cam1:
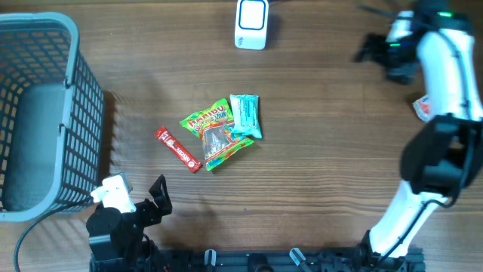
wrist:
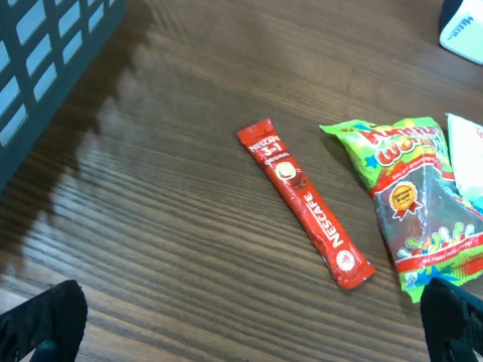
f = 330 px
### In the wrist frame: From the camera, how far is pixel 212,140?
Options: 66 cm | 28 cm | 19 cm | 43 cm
28 cm

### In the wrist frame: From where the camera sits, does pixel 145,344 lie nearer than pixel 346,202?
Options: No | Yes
Yes

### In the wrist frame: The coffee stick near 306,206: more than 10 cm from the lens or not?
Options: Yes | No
Yes

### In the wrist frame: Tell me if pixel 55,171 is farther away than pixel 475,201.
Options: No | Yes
No

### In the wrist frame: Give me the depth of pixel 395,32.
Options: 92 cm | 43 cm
43 cm

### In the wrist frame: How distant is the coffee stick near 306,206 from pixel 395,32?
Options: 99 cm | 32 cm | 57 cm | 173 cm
32 cm

